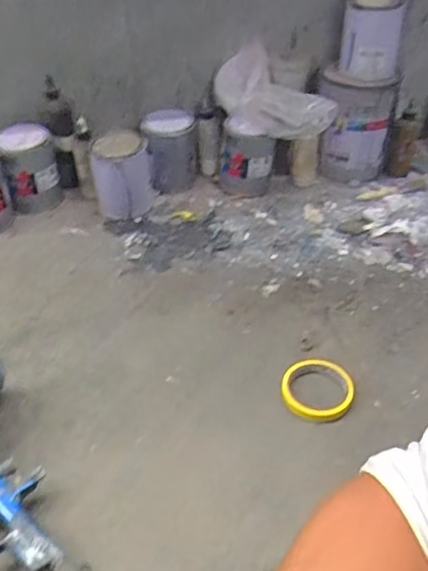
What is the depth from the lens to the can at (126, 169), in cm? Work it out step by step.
Edge pixels: (122, 128), (122, 219)
Actual size across the line of sight ≈ 17.3 cm
Apparent size = 219 - 128 = 91 px
Focal length ≈ 560 px
Distance = focal length × actual size / apparent size = 560 × 17.3 / 91 = 106.5 cm
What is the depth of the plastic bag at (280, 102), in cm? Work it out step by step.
Edge pixels: (223, 63), (314, 136)
Actual size across the line of sight ≈ 22.3 cm
Apparent size = √((314 - 223)² + (136 - 63)²) = 117 px
Distance = focal length × actual size / apparent size = 560 × 22.3 / 117 = 106.7 cm
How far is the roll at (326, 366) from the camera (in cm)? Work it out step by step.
Edge pixels: (280, 390), (355, 390)
Actual size across the line of sight ≈ 10.1 cm
Apparent size = 355 - 280 = 75 px
Distance = focal length × actual size / apparent size = 560 × 10.1 / 75 = 75.4 cm
